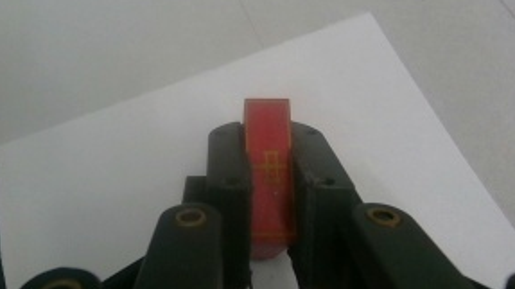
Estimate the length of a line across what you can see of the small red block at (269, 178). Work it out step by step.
Physical size ~ 3.7 cm
Opposite edges: (267, 98), (272, 255)
Size in the image = sqrt((272 - 267)**2 + (255 - 98)**2) = 157 px
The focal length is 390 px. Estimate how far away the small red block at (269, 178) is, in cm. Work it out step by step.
Depth = focal length * physical size / size in the image = 390 * 3.7 / 157 = 9.2 cm
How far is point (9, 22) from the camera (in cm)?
16.5
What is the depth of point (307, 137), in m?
0.097
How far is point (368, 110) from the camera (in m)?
0.134
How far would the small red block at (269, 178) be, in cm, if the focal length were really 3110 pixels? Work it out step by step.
Depth = focal length * physical size / size in the image = 3110 * 3.7 / 157 = 73.3 cm
